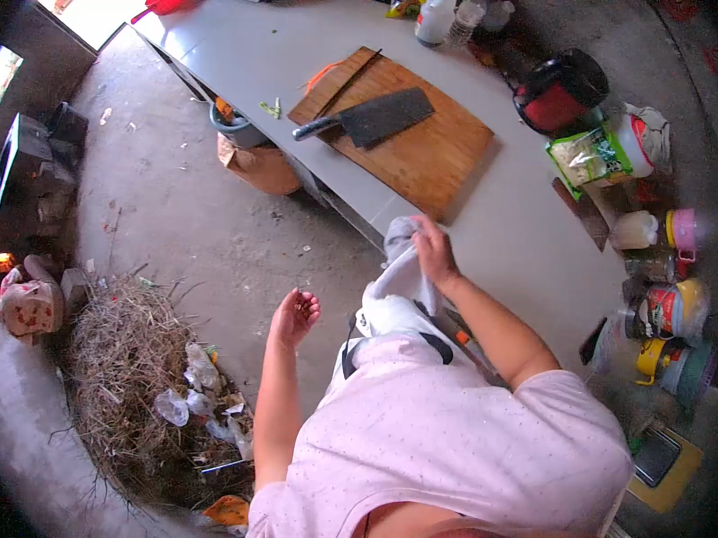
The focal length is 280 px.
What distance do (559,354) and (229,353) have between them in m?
1.468

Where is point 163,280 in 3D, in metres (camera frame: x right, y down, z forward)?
(-1.113, 0.071, 1.279)

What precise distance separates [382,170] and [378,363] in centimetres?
37.1

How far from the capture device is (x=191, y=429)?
43.81 inches

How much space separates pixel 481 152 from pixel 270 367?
619 millimetres

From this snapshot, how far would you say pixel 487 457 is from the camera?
16.0 cm

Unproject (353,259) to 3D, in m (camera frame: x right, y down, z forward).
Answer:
(-0.024, -0.046, 1.300)

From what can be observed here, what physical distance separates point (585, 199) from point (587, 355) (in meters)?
0.468

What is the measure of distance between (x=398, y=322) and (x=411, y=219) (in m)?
0.304

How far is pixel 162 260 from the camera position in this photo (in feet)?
4.195

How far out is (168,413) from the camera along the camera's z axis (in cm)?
103.1

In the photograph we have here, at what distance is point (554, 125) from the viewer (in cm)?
52.6

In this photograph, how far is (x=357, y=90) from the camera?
0.514 metres

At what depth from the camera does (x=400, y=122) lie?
522 mm

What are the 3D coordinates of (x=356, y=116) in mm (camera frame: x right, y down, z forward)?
(-7, -321, 517)

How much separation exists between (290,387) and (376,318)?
0.353m

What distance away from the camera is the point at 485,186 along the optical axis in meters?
0.553

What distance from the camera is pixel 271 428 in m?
0.340
